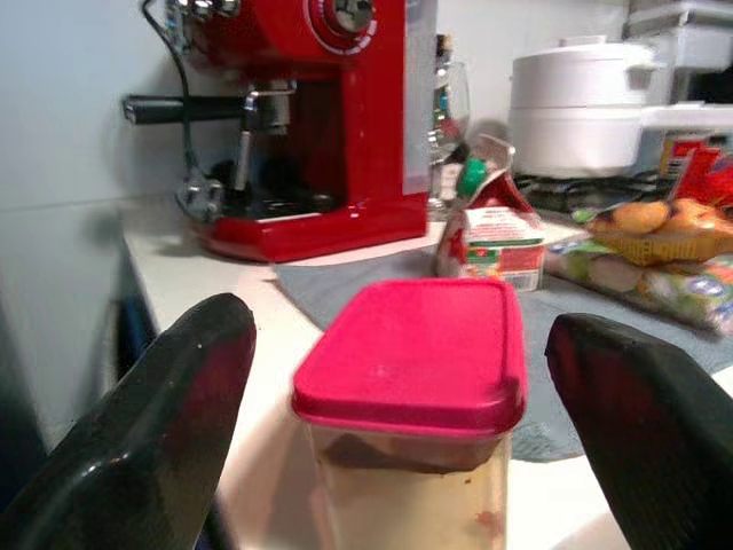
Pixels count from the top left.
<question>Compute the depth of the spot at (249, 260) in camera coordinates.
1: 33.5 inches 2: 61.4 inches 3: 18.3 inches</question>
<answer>3</answer>
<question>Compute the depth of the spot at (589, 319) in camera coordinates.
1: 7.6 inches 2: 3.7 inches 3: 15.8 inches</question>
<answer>2</answer>
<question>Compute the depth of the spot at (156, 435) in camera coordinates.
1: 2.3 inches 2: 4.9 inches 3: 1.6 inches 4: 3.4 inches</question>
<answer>1</answer>
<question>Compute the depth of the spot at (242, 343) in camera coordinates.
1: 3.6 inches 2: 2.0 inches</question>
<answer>1</answer>
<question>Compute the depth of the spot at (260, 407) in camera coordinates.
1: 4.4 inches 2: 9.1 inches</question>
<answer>2</answer>
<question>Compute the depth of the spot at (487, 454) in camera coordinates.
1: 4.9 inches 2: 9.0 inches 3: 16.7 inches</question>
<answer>1</answer>
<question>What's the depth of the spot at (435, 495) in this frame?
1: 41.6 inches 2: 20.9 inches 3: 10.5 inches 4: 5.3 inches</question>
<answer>4</answer>
